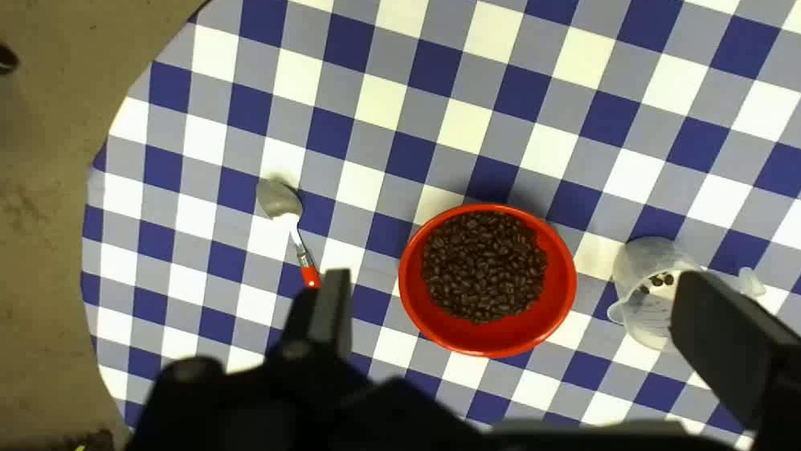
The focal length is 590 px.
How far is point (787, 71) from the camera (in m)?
0.487
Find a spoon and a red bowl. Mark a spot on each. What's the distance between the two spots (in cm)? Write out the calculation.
Spoon: at (279, 199), depth ≈ 57.9 cm
Red bowl: at (504, 338), depth ≈ 59.6 cm
Gap across the image ≈ 26.4 cm
Depth gap = 59.6 − 57.9 = 1.7 cm
Straight-line distance = √(gap across the image² + depth gap²) = √(26.4² + 1.7²) = 26.5 cm
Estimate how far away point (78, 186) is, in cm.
152.1
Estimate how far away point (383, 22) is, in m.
0.519
